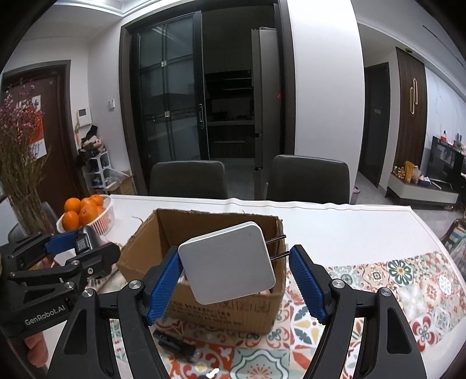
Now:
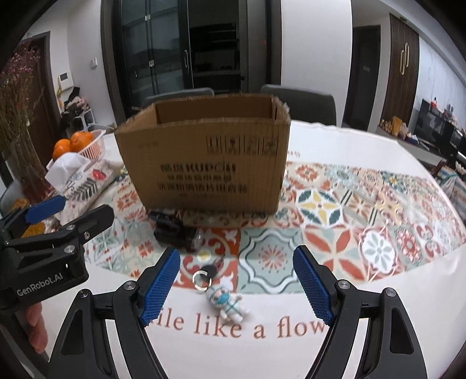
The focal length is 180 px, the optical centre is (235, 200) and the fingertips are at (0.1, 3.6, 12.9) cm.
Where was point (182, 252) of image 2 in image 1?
[183, 361]
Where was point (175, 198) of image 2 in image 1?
[177, 314]
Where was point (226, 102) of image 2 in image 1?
[229, 219]
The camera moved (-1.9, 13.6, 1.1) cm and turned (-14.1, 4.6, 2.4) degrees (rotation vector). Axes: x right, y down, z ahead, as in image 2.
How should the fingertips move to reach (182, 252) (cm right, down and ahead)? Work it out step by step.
In image 1: (183, 361)
Lens distortion: too large to triangulate
Depth ≈ 23.2 cm
Right of the camera ≈ -7.3 cm
Down from the camera ≈ 7.1 cm
From the fingertips = (right, down, depth) − fingertips = (-7.3, 7.1, 23.2) − (0.1, 3.6, 12.9) = (-7.4, 3.5, 10.3) cm
Between the fingers? no
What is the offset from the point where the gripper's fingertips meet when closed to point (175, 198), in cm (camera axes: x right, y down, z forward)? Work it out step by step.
In image 1: (177, 314)
Lens distortion: too large to triangulate
Depth ≈ 26.9 cm
Right of the camera ≈ -9.4 cm
Down from the camera ≈ -0.4 cm
From the fingertips = (right, down, depth) − fingertips = (-9.4, -0.4, 26.9) − (0.1, 3.6, 12.9) = (-9.5, -4.0, 14.0) cm
Between the fingers? no
